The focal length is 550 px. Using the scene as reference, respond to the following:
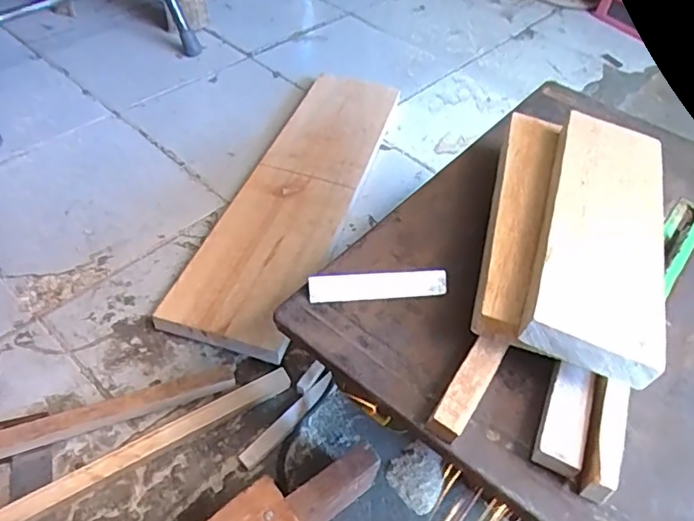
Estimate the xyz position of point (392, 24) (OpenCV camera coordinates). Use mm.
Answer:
(105, -544, 1268)

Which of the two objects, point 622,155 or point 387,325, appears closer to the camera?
point 387,325

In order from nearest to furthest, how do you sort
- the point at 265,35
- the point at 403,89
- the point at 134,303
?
the point at 134,303 < the point at 403,89 < the point at 265,35

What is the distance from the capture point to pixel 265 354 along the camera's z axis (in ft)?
2.140

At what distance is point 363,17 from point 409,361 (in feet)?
3.504

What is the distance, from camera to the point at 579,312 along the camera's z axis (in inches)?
14.19

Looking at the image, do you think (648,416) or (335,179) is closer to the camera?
(648,416)

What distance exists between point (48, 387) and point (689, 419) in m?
0.612

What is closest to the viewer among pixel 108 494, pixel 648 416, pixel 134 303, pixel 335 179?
pixel 648 416

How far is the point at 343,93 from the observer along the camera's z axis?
1007 mm

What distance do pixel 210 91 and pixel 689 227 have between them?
2.744 feet

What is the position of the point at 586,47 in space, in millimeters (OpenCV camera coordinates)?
(544, -483, 1247)

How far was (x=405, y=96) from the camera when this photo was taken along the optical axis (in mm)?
1036

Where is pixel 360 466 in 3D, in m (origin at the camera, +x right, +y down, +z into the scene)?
(0.013, 0.191, 0.509)

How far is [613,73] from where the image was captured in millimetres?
1195

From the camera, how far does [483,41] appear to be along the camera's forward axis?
1227 mm

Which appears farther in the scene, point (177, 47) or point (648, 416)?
point (177, 47)

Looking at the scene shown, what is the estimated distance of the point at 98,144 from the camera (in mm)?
883

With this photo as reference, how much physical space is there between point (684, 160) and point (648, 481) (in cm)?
38.5

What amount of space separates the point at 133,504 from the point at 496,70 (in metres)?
1.022

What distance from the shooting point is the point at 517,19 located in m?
1.317

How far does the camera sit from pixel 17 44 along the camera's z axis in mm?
984

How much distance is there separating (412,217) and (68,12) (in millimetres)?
869
